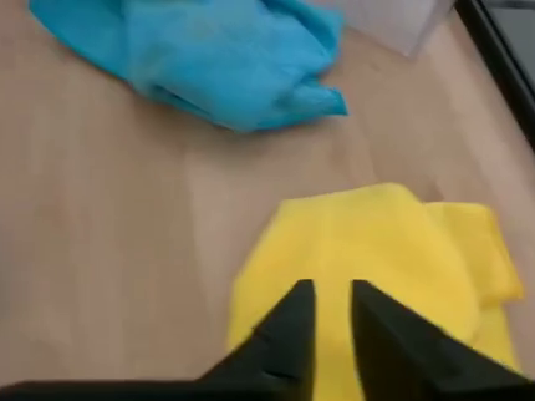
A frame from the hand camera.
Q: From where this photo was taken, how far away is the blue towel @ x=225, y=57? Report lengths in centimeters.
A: 25.7
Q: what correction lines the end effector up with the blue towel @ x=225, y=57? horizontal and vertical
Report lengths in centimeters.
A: left 5.5 / up 6.5
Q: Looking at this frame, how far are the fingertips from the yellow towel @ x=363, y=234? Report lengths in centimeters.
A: 12.9
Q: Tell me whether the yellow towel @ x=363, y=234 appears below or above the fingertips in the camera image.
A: above
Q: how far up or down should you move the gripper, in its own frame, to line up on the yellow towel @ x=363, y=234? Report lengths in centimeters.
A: down 3.1
